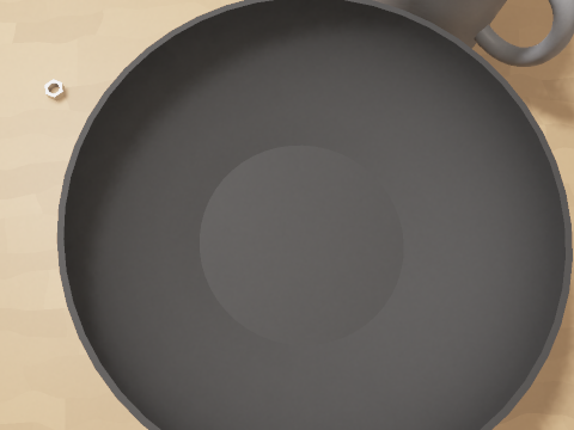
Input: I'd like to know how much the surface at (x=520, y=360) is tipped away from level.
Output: 77°
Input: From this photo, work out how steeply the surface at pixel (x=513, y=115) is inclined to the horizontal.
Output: 84°
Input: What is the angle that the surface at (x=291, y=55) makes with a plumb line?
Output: 47°
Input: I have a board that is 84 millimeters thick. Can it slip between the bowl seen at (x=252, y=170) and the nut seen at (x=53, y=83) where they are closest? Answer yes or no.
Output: No
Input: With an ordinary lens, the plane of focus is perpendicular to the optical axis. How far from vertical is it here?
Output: 75°
